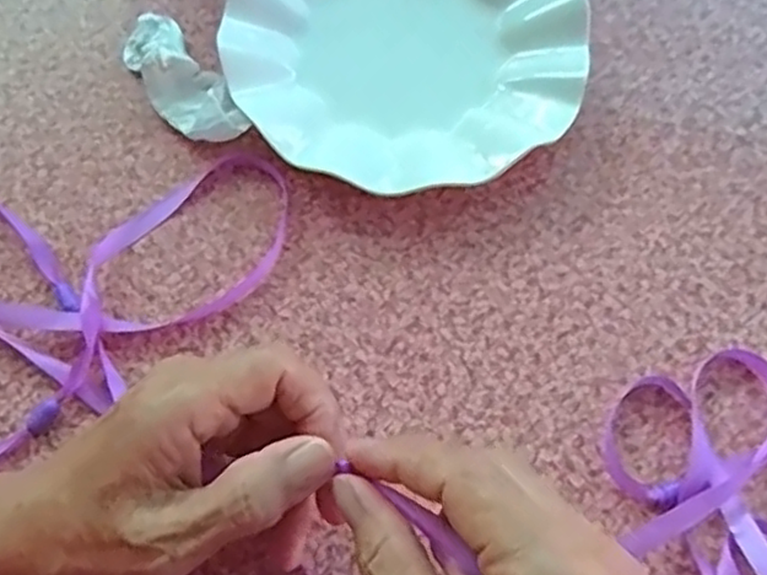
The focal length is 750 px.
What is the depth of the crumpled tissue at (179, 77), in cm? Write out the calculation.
Endpoints: (137, 17), (238, 137)
Physical size ≈ 8.2 cm
Size in the image = √((238 − 137)² + (137 − 17)²) = 157 px
Distance from the camera = focal length × physical size ÷ size in the image = 750 × 8.2 ÷ 157 = 39.2 cm
